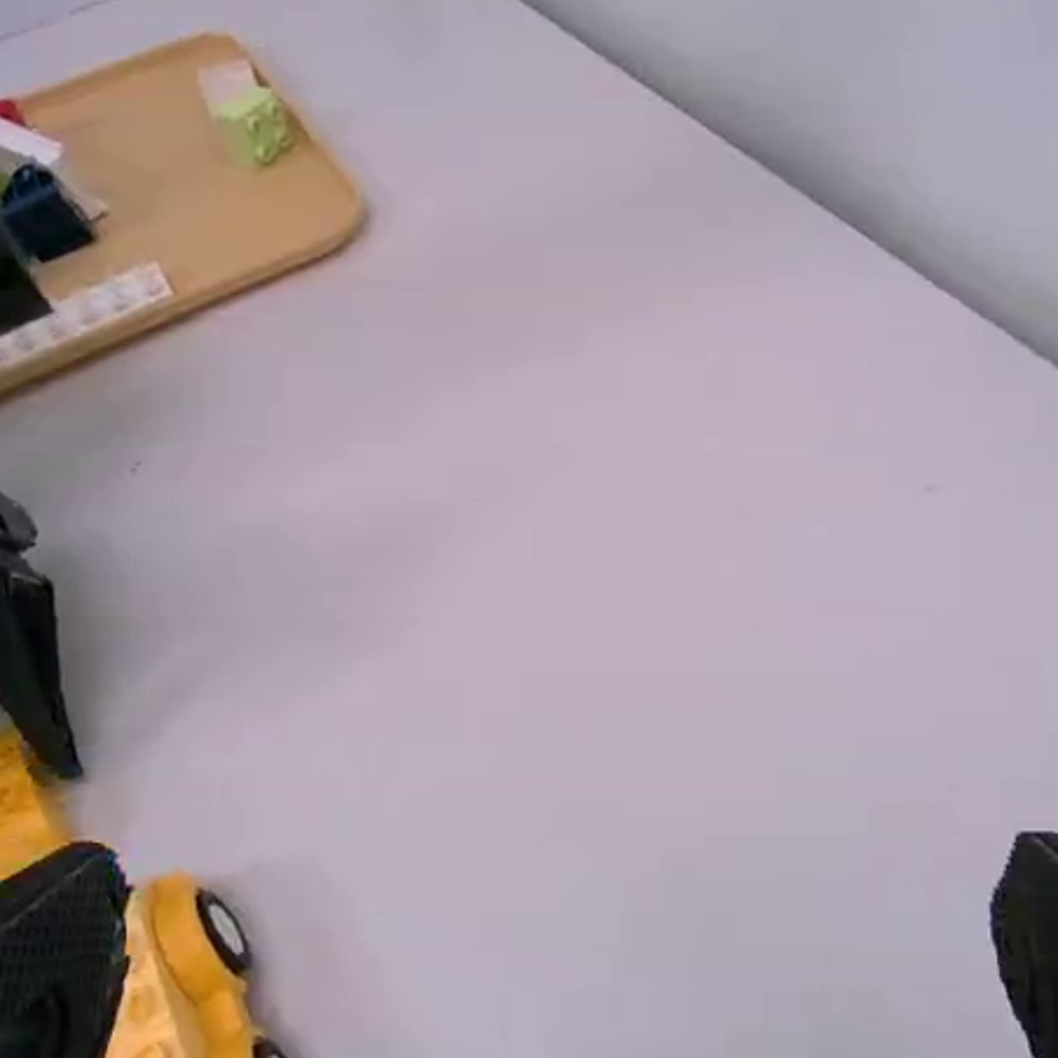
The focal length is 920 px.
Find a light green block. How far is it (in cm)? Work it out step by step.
Location: (253, 120)
Edge pixels: (227, 140), (287, 114)
Size in the image = sqrt((287 - 227)**2 + (140 - 114)**2) = 65 px
Real size ~ 3.7 cm
Distance from the camera = focal length * real size / size in the image = 920 * 3.7 / 65 = 52.4 cm
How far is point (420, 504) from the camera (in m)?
0.374
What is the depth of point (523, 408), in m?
0.399
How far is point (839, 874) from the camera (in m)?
0.276
